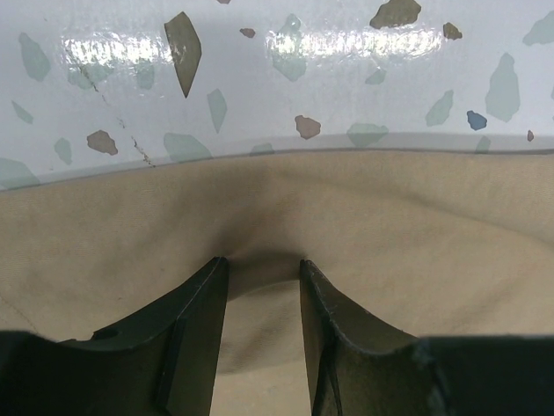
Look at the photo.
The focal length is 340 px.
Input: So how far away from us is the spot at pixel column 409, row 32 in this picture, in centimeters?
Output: It's 12.8 cm away.
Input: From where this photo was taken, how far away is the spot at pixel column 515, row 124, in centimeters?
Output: Approximately 14.6 cm.
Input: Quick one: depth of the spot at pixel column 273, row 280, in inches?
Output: Approximately 6.2 in.
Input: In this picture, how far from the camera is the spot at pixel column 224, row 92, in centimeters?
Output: Estimated at 12.8 cm.
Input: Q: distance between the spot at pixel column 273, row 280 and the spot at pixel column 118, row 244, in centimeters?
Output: It's about 6.8 cm.
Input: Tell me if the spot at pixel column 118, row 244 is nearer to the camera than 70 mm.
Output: No
